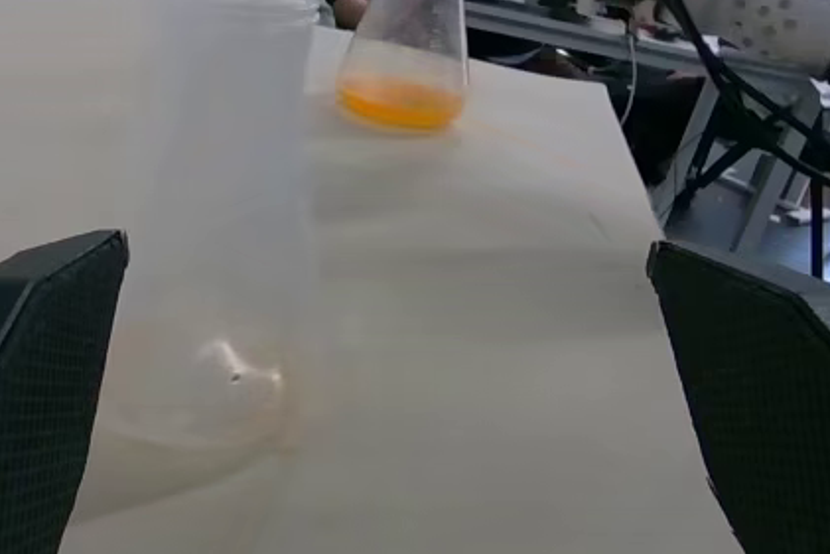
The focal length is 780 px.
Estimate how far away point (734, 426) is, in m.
0.080
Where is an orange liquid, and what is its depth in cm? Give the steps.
Location: (399, 103)
Endpoints: (339, 91), (459, 115)
Span in pixels = sqrt((459 - 339)^2 + (115 - 91)^2) = 122 px
Actual span ≈ 8.3 cm
Depth = focal length * actual span / span in pixels = 780 * 8.3 / 122 = 53.1 cm
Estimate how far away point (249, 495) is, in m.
0.216
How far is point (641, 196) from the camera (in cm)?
51.9
